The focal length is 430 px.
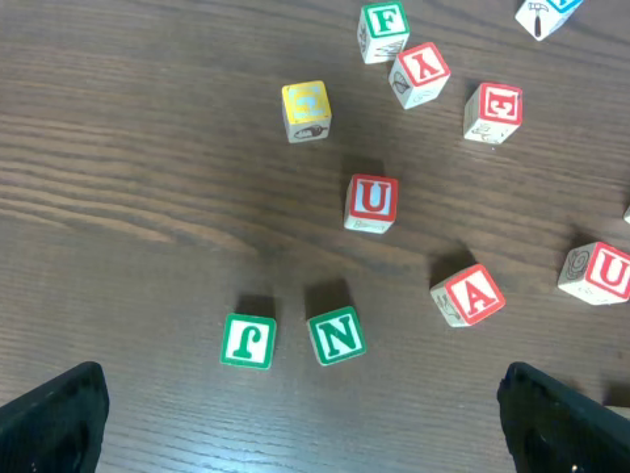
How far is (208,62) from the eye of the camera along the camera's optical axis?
33.3 cm

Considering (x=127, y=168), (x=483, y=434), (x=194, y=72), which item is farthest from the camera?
(x=194, y=72)

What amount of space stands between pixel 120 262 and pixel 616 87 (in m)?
0.41

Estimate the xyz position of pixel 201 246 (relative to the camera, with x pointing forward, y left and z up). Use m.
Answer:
(0.297, 0.080, -0.007)

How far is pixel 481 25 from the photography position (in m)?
0.35

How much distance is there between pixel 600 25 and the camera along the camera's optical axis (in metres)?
0.36

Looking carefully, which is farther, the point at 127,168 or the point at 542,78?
the point at 542,78

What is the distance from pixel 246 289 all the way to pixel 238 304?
1.1 cm

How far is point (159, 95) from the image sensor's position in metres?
0.32

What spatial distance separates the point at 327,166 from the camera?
0.32 m

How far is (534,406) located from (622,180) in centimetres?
32.2

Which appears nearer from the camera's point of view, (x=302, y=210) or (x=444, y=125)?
(x=302, y=210)

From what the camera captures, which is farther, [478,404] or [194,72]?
[194,72]

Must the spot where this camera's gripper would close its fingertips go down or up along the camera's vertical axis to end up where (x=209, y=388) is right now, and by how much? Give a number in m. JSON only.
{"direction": "down", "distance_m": 0.065}

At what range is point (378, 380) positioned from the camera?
0.28 m

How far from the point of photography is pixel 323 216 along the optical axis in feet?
1.01

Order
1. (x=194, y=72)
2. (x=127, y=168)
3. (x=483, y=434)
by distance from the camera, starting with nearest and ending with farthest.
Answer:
(x=483, y=434), (x=127, y=168), (x=194, y=72)

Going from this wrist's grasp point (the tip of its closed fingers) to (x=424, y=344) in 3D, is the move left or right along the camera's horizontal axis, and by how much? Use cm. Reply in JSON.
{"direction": "right", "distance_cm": 7.8}

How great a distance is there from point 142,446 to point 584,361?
297mm

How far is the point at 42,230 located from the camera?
0.960 ft

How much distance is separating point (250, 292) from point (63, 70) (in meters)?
0.23

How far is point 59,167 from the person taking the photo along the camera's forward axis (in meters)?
0.30

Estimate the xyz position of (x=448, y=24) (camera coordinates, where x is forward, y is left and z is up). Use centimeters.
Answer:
(35.3, -10.9, 17.4)

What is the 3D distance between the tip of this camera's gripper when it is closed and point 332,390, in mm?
197

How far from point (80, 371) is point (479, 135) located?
1.017 feet

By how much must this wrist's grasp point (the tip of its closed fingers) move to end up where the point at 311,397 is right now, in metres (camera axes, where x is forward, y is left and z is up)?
(0.182, -0.002, -0.071)

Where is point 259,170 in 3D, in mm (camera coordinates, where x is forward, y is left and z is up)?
(313, 41, 49)
